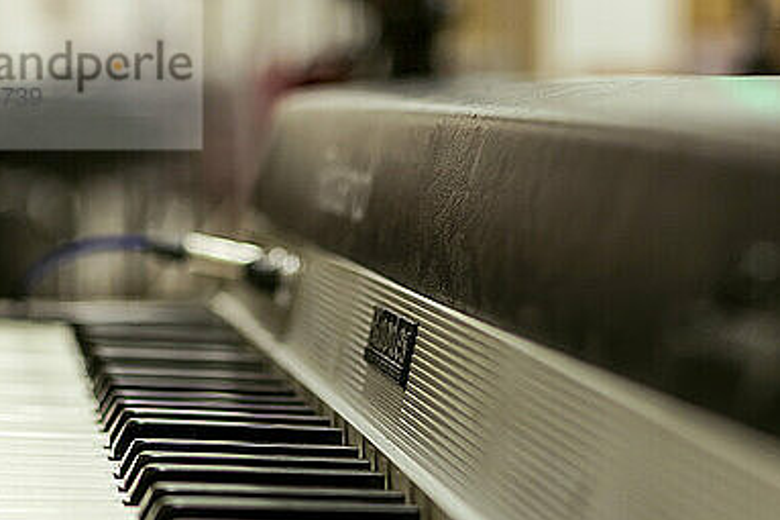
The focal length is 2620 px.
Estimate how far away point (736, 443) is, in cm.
69.3
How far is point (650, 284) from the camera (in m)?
0.740
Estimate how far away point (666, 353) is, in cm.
72.8
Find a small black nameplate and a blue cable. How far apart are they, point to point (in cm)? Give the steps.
Small black nameplate: at (392, 343), depth ≈ 100.5 cm
Blue cable: at (96, 249), depth ≈ 162.5 cm
Offset across the image ≈ 21.8 cm
Depth offset = 162.5 - 100.5 = 62.0 cm
Total distance = sqrt(offset across the image^2 + depth offset^2) = sqrt(21.8^2 + 62.0^2) = 65.7 cm
